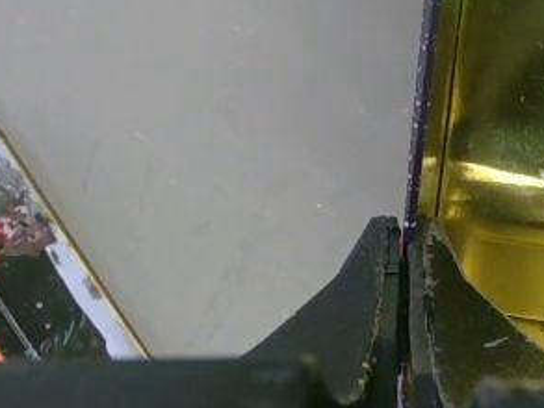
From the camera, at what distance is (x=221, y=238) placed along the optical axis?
311 millimetres

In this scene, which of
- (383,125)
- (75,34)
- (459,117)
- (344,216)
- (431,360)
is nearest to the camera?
(431,360)

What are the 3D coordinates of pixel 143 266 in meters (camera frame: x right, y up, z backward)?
(-0.057, -0.028, -0.351)

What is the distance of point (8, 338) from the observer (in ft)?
1.12

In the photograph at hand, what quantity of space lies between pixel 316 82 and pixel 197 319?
13.9 cm

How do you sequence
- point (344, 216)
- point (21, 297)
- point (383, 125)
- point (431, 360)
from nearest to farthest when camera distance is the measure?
point (431, 360), point (383, 125), point (344, 216), point (21, 297)

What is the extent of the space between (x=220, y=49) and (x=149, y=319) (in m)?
0.15

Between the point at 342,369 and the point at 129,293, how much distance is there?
0.30 m

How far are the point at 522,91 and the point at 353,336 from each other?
5.31 inches

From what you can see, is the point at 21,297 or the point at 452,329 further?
the point at 21,297

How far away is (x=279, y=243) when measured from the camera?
0.958 ft

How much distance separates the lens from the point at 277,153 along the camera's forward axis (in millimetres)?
274

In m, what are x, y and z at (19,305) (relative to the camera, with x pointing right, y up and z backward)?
(-0.110, -0.044, -0.350)

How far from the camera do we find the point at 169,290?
34.6 cm

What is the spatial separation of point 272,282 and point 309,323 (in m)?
0.21

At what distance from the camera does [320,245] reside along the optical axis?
28.0cm

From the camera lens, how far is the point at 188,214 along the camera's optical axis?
1.043 feet

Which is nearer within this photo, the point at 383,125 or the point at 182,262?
the point at 383,125

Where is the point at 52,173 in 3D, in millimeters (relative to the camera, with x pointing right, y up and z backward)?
(-101, 15, -364)

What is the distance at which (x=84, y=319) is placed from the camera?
364mm

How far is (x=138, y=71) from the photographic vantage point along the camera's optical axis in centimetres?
30.2

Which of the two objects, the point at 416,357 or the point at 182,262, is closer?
the point at 416,357
